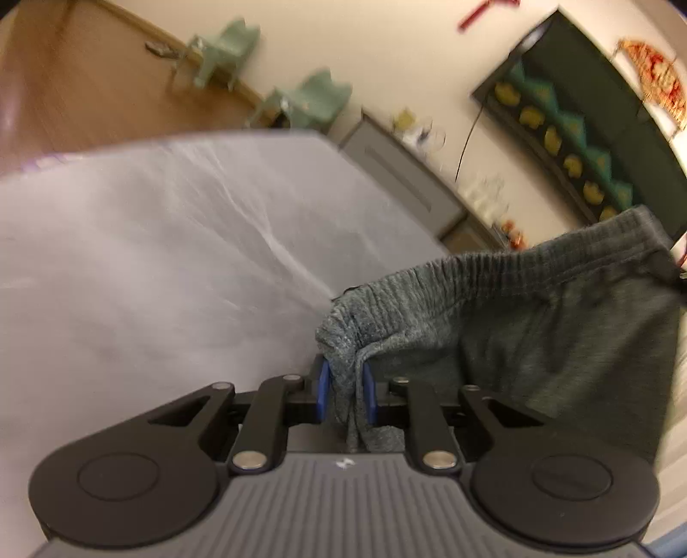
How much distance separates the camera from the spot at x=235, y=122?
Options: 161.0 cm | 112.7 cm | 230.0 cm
161.0 cm
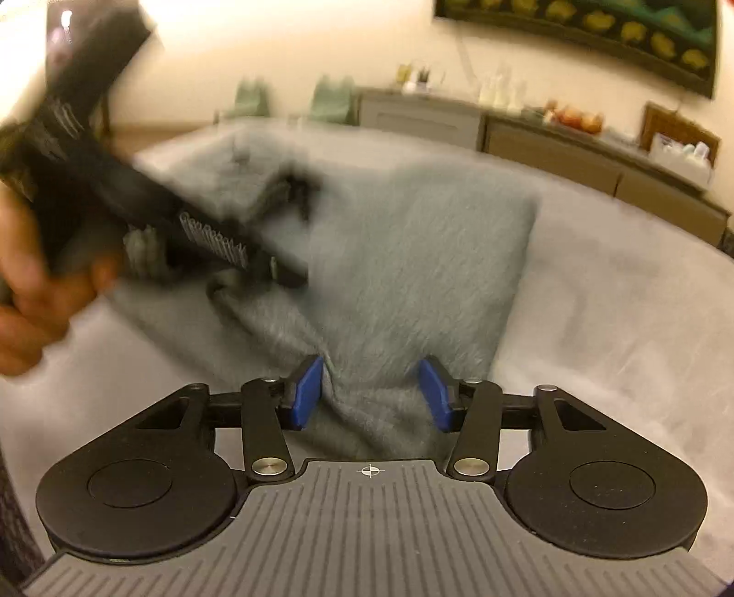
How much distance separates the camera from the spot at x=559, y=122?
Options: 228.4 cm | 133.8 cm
133.8 cm
